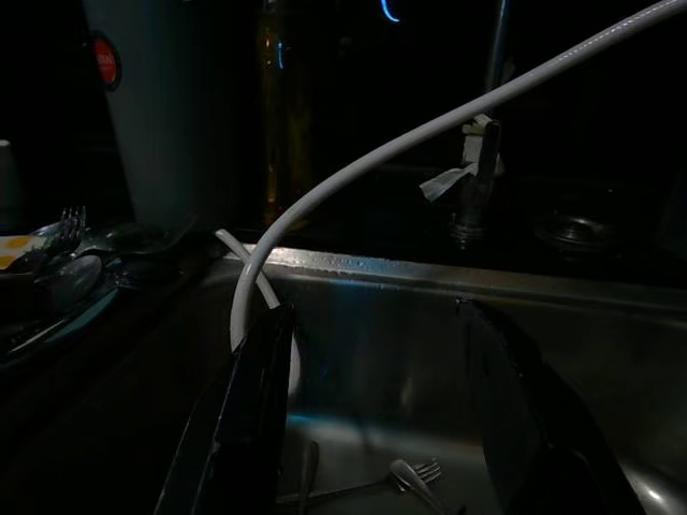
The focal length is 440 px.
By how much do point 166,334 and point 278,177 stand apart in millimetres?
184

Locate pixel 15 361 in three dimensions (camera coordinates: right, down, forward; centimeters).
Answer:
(-18.0, 5.8, 23.4)

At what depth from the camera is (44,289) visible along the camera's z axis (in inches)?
11.43

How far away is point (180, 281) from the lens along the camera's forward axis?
1.299ft

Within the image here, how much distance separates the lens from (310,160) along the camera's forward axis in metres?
0.448

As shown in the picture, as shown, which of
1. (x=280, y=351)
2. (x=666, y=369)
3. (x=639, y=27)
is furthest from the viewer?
(x=666, y=369)

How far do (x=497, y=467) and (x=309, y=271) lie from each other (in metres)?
0.362

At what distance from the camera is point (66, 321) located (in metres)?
0.268

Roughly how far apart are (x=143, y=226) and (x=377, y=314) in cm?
23.8

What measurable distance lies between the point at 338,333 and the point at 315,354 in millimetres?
40

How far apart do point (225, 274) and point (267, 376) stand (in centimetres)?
37.0

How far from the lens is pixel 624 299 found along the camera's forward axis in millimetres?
397

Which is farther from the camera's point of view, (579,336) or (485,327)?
(579,336)

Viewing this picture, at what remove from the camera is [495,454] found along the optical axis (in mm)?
82

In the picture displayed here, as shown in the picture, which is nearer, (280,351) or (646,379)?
(280,351)

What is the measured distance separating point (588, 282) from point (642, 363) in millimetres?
88

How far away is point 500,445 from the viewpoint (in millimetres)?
80

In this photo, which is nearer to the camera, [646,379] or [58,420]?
[58,420]

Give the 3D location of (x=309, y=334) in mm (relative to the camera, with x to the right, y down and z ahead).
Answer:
(-39, 85, 459)

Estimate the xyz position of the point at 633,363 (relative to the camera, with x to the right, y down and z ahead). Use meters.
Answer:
(0.268, 0.102, 0.403)

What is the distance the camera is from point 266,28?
384 millimetres

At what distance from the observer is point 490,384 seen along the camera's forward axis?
0.088m

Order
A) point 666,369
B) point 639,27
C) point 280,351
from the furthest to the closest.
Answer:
point 666,369
point 639,27
point 280,351
